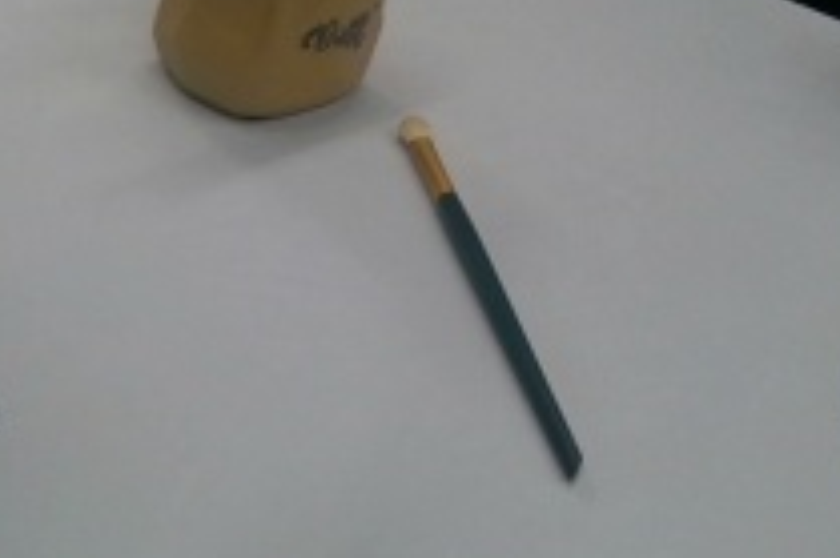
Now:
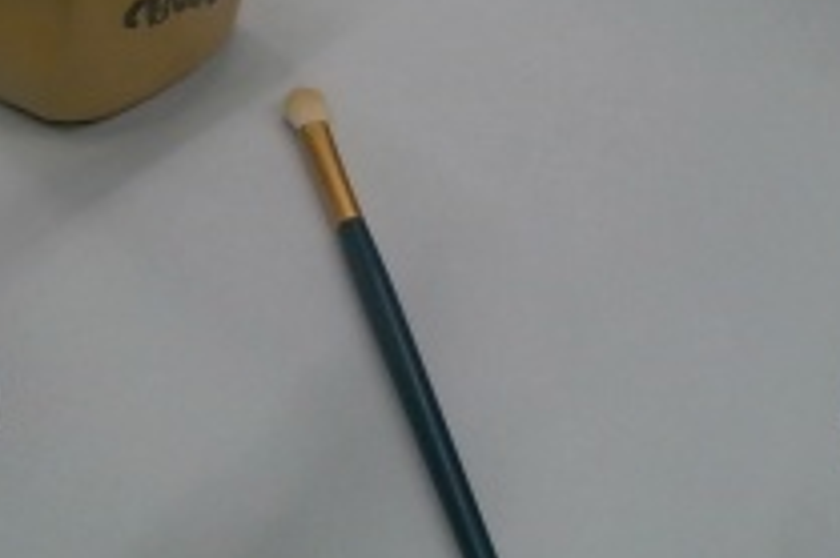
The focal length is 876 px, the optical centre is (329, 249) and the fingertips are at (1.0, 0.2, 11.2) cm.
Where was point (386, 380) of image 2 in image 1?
[476, 305]
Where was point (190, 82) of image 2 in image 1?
[330, 109]
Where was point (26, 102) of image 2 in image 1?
[216, 96]
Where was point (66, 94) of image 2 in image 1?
[249, 91]
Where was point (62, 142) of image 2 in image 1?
[234, 129]
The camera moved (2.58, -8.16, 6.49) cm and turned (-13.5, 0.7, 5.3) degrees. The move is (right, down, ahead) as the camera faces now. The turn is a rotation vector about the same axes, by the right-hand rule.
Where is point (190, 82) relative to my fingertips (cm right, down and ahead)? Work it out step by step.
Same point in image 1: (330, 109)
Lens distortion: small
With the camera's turn undone = (330, 109) rotated by (13.5, -0.7, -5.3) degrees = (295, -114)
Shift in y = -114 - 82 = -196 px
Pixels from centre = -114 - 249 = -363 px
Depth = (focal length * move down - pixels from centre * move ahead) / shift = (876 * (-8.16) - (-363) * 6.49) / (-196) = (-7148.16 - (-2355.87)) / (-196) = -4792.29 / (-196) = 24.5 cm
Right of the camera = (x - centre x) * depth / focal length = (190 - 329) * 24.5 / 876 = -3.9 cm
Down from the camera = (y - centre y) * depth / focal length = (82 - 249) * 24.5 / 876 = -4.7 cm
Offset = (right, down, depth) - fingertips = (-3.9, -4.7, 24.5) - (1.0, 0.2, 11.2) = (-4.9, -4.9, 13.3) cm
Between the fingers? no
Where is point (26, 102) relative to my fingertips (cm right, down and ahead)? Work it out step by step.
Same point in image 1: (216, 96)
Lens distortion: small
With the camera's turn undone = (216, 96) rotated by (13.5, -0.7, -5.3) degrees = (172, -117)
Shift in y = -117 - 102 = -219 px
Pixels from centre = -117 - 249 = -366 px
Depth = (focal length * move down - pixels from centre * move ahead) / shift = (876 * (-8.16) - (-366) * 6.49) / (-219) = (-7148.16 - (-2375.34)) / (-219) = -4772.82 / (-219) = 21.8 cm
Right of the camera = (x - centre x) * depth / focal length = (26 - 329) * 21.8 / 876 = -7.5 cm
Down from the camera = (y - centre y) * depth / focal length = (102 - 249) * 21.8 / 876 = -3.7 cm
Offset = (right, down, depth) - fingertips = (-7.5, -3.7, 21.8) - (1.0, 0.2, 11.2) = (-8.5, -3.9, 10.6) cm
Between the fingers? no
